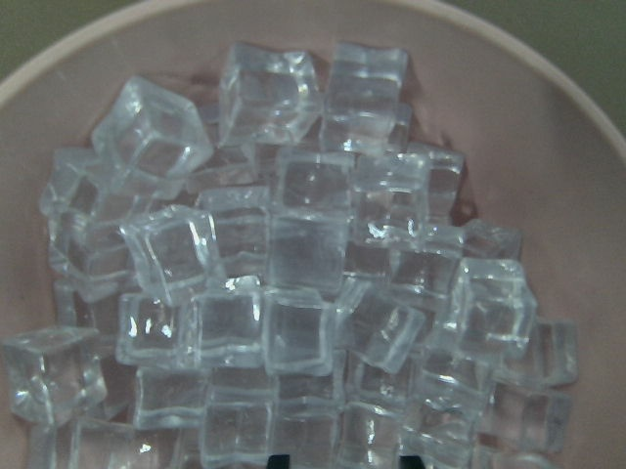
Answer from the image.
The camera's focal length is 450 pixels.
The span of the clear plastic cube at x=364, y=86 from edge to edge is 2.0 cm.
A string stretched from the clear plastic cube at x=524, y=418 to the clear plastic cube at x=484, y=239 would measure 6.1 cm.
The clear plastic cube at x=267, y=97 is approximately 2.8 cm in width.
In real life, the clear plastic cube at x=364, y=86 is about 2.8 cm long.
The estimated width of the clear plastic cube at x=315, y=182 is 2.2 cm.
